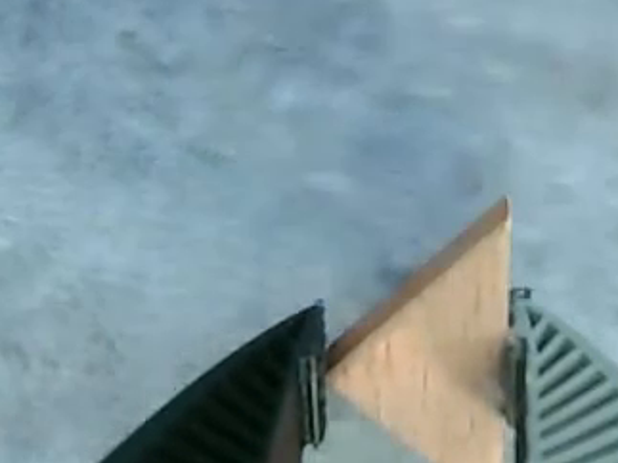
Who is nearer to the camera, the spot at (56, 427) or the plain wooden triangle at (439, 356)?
The plain wooden triangle at (439, 356)

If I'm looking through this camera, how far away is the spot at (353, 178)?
5.0 inches

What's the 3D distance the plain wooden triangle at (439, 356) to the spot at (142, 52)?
2.3 inches

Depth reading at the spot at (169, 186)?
5.1 inches

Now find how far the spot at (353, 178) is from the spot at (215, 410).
1.6 inches

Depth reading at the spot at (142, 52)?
4.7 inches

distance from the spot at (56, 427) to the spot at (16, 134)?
2.3 inches

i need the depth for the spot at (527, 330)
4.5 inches

